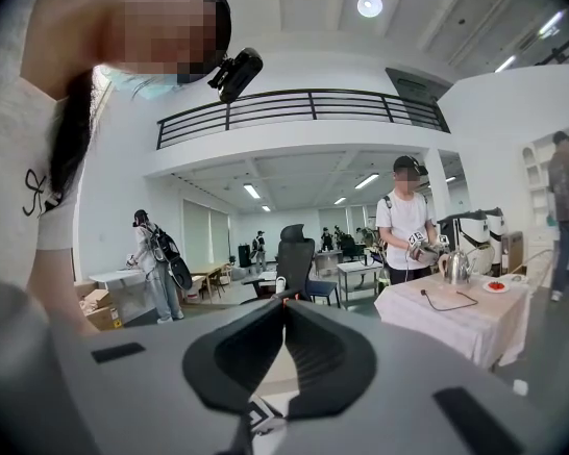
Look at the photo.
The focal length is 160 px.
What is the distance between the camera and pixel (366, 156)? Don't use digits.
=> two hundred ninety-six centimetres
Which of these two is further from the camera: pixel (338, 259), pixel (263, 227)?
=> pixel (263, 227)
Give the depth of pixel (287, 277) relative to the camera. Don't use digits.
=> one hundred forty-five centimetres
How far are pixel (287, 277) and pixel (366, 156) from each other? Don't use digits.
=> three hundred three centimetres
